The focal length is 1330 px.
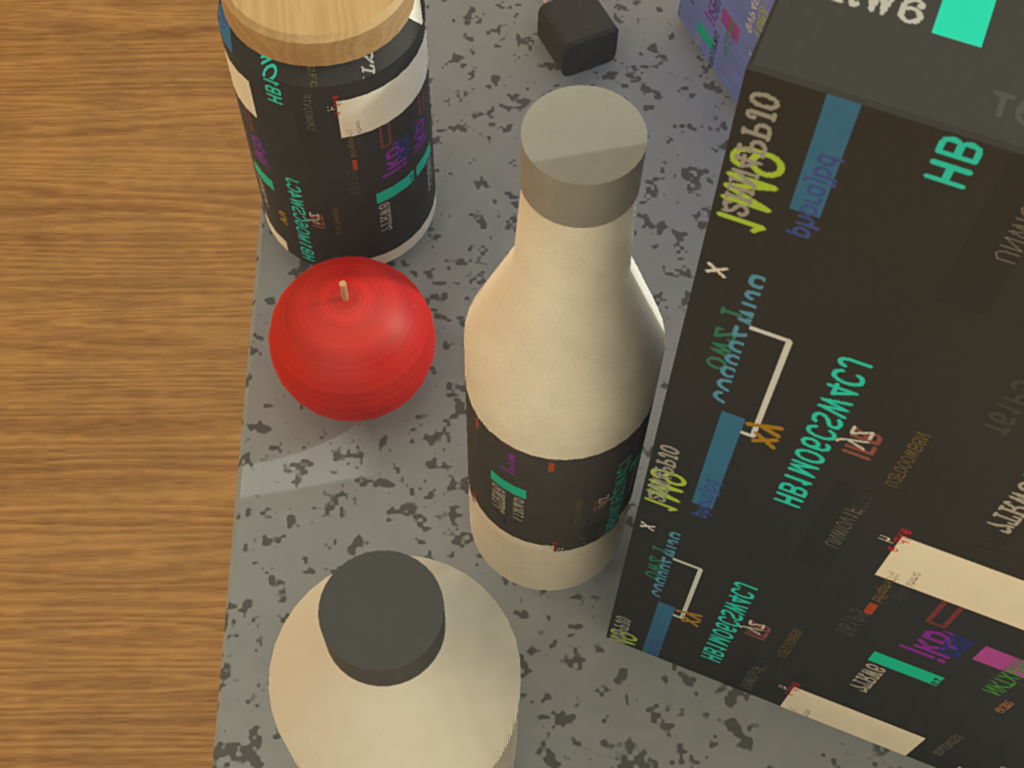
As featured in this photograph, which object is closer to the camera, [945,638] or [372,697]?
[372,697]

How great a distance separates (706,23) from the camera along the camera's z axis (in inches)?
24.12

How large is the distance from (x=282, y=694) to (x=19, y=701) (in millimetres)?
1090

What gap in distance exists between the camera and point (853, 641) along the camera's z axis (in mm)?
407

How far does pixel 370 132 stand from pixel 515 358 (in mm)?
156

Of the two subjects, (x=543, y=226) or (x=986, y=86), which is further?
(x=543, y=226)

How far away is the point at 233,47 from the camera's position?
46.8 centimetres

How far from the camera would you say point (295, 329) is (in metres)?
0.493

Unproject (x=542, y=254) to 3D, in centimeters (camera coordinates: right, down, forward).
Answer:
(0.8, -3.3, 33.6)

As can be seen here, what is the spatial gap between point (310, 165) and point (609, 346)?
7.29 inches

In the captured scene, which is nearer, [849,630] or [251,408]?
[849,630]

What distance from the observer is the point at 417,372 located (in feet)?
1.660

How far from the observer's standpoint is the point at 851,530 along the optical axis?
34.7 cm

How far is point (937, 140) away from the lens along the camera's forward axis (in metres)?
0.220

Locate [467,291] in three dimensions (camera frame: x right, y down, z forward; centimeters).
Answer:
(-1.9, -3.9, 56.6)

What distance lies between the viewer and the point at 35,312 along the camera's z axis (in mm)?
1543

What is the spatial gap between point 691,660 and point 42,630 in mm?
1050
